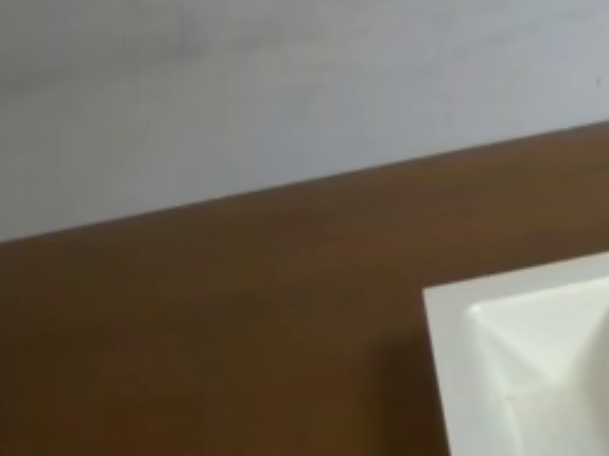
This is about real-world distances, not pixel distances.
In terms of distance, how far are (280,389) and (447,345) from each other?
4.60 inches

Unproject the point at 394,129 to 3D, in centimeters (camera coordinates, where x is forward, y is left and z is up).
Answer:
(60.5, -7.0, 7.5)

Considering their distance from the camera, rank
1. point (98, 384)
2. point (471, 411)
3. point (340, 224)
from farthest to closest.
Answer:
point (340, 224) > point (98, 384) > point (471, 411)

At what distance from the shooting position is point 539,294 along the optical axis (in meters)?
0.33

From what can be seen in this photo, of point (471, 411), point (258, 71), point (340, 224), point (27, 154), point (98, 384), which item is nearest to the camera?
point (471, 411)

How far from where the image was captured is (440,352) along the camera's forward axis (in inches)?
12.42

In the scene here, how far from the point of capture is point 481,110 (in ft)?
1.94

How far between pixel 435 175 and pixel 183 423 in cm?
27.3

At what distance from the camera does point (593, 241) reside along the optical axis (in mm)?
446

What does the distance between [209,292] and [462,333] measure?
230 millimetres

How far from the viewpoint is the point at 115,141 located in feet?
2.07

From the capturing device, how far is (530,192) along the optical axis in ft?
1.70

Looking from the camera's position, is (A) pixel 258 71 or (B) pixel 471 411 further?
(A) pixel 258 71

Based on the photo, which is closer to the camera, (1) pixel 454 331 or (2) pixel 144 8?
(1) pixel 454 331

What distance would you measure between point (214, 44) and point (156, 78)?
52mm

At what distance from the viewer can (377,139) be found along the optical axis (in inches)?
24.04

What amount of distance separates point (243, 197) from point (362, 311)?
0.705ft

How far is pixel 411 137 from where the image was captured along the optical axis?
1.991ft

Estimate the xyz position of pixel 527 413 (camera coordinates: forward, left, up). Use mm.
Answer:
(338, -99, -82)

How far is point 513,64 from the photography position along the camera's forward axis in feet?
1.88

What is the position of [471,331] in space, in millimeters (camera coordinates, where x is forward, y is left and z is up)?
(327, -71, -44)

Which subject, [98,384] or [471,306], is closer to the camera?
[471,306]

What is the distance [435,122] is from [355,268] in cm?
16.6
